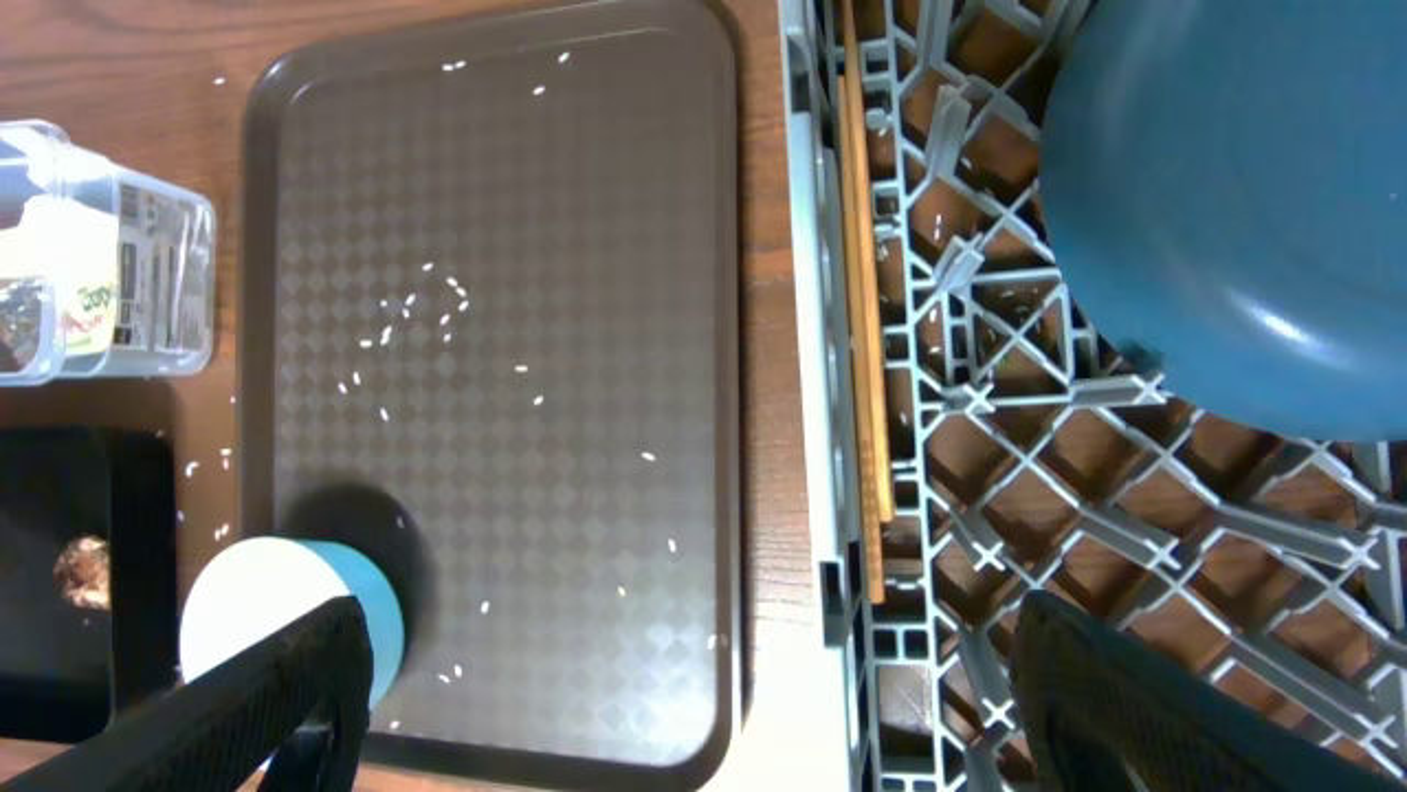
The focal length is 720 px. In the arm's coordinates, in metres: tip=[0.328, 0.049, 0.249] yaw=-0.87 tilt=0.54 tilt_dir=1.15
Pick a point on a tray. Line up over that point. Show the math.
Tray: at (491, 267)
Going straight down, the gripper lands at: (812, 517)
Gap right in the image ~ -0.183 m
Gap up in the image ~ 0.118 m
Image right, in the arm's axes = (cos(yaw), sin(yaw)) = (cos(-0.87), sin(-0.87)) = (0.645, -0.764)
Image up, in the arm's axes = (-sin(yaw), cos(yaw)) = (0.764, 0.645)
Move = gap right * image right + gap up * image up = -0.183 * (0.645, -0.764) + 0.118 * (0.764, 0.645) = (-0.028, 0.216) m
Target = tip + move = (0.328, 0.049) + (-0.028, 0.216) = (0.300, 0.265) m
Length of the move = sqrt((-0.028)**2 + 0.216**2) = 0.218 m
Already lined up (within 0.02 m)? 0.218 >= 0.02, so no
